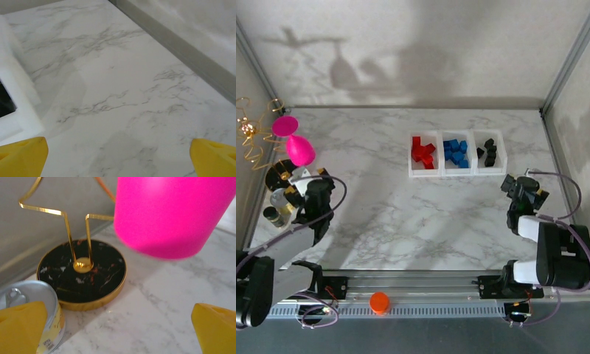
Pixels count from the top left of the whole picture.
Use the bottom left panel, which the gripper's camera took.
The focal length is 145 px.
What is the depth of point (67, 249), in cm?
27.5
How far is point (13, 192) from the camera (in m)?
0.232
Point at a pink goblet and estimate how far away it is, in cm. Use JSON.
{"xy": [173, 213], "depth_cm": 9.0}
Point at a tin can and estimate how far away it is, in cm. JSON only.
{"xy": [35, 296], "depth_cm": 15.8}
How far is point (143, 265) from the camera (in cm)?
29.5
